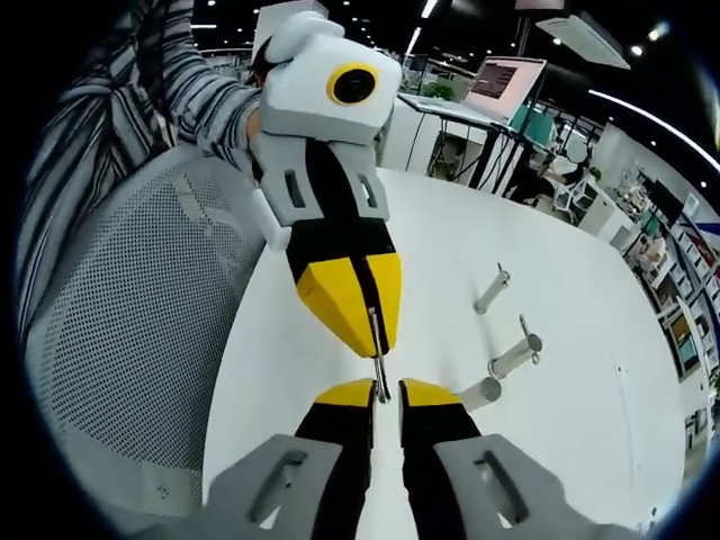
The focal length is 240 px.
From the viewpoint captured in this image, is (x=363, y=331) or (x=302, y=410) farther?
(x=302, y=410)

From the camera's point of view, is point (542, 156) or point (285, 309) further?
point (542, 156)

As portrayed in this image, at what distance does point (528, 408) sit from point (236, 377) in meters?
0.291

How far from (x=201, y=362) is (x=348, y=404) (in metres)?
0.189

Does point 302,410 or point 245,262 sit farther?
point 245,262

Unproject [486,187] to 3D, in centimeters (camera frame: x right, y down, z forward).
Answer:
(96.0, -75.0, 178.2)

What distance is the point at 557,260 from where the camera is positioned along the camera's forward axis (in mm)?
390

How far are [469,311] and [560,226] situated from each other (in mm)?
524

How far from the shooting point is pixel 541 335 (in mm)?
254

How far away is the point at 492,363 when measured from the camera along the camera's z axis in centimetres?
21.5

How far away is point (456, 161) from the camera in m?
2.164

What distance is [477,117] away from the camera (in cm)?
42.2

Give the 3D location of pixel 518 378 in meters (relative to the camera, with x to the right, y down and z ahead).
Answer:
(0.159, 0.115, 0.210)

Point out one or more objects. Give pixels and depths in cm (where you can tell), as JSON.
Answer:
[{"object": "mesh chair", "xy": [123, 336]}, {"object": "plain pin", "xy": [480, 394], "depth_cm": 13.6}, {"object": "striped sleeve", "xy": [169, 90]}, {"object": "white desk", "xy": [450, 236], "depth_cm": 35.6}, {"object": "thin cotter pin", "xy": [380, 370]}]

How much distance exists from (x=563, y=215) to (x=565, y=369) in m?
2.839

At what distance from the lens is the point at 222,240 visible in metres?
0.228

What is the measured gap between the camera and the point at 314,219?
104mm

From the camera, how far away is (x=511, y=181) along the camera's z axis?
1.853 metres
